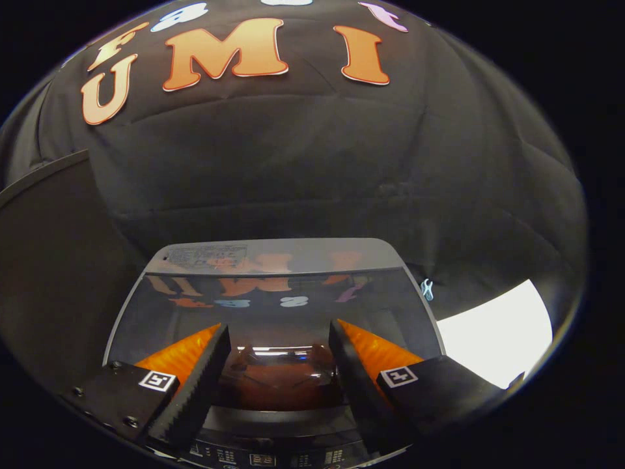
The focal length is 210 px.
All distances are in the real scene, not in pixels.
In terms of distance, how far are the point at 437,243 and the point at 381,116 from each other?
75.6 cm

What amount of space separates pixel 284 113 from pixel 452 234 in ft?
3.301

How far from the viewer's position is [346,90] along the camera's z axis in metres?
0.481

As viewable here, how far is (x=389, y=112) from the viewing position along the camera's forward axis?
0.540 m

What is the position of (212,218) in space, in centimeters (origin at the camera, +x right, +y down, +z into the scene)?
(-33.8, -6.4, 65.8)

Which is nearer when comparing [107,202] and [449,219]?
[107,202]

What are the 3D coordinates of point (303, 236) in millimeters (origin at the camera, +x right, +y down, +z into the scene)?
(-32, 10, 774)

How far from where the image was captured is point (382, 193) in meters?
0.726

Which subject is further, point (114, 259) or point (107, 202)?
point (114, 259)

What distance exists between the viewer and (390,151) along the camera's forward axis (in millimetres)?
629

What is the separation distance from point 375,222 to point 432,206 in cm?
30.2

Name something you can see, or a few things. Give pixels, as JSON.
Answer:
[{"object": "washing machine lid", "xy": [273, 293]}]

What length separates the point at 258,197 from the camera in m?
0.643

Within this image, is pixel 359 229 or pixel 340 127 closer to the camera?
pixel 340 127

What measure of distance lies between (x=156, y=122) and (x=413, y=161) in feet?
2.898

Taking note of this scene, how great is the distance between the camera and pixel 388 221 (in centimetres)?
81.8

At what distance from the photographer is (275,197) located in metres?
0.656

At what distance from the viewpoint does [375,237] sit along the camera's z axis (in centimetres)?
85.6
